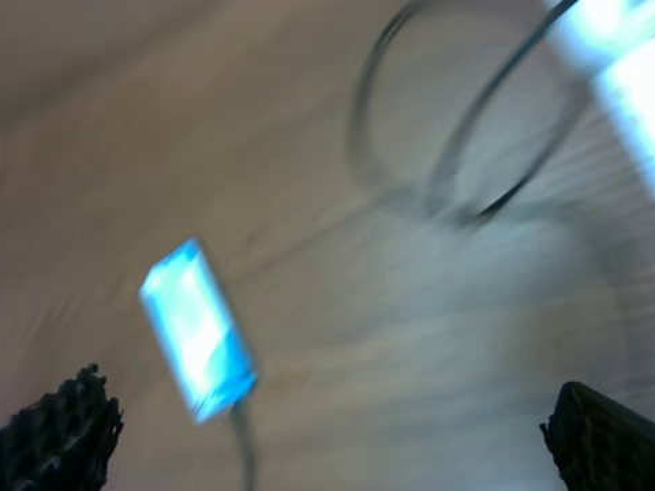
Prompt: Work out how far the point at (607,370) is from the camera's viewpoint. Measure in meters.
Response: 0.313 meters

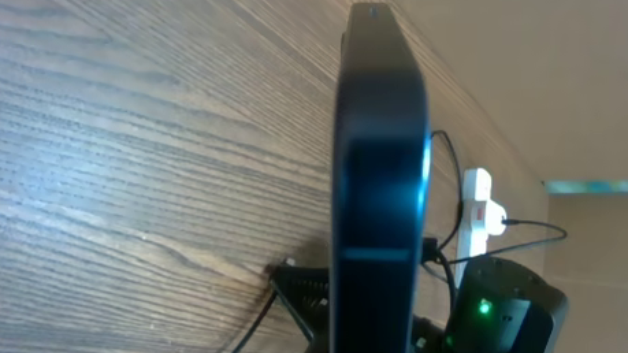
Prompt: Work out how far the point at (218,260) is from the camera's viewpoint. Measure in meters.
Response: 0.370 meters

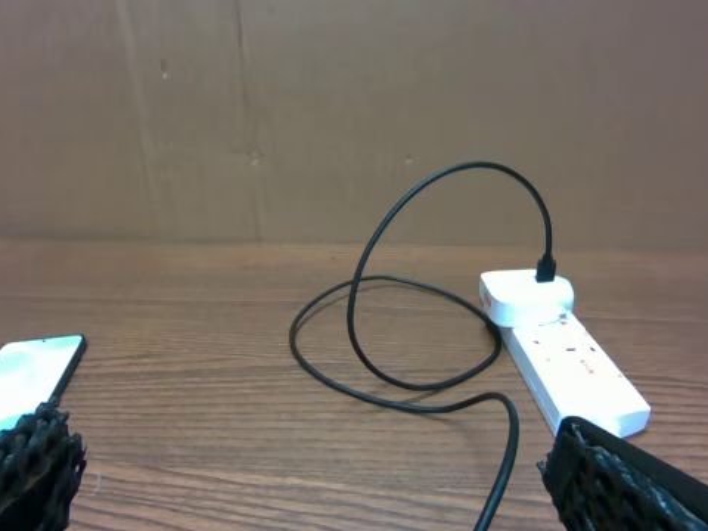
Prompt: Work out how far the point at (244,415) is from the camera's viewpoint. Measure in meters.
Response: 0.352 meters

